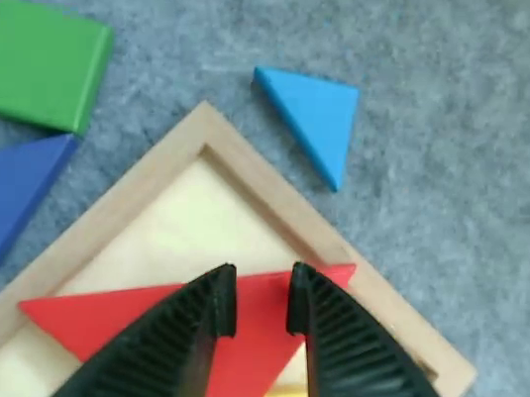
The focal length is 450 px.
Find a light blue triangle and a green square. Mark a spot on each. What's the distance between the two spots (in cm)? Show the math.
Light blue triangle: pixel (317, 108), depth ≈ 14.5 cm
Green square: pixel (40, 63), depth ≈ 13.6 cm
Difference across the image ≈ 8.6 cm
Depth difference = 14.5 − 13.6 = 0.9 cm
Total distance = √(difference across the image² + depth difference²) = √(8.6² + 0.9²) = 8.6 cm
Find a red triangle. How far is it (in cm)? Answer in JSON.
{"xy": [249, 360], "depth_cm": 12.4}
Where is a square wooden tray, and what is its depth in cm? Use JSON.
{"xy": [203, 203], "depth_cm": 14.3}
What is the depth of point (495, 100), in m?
0.162
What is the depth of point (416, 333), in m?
0.140
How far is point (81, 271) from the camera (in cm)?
13.6
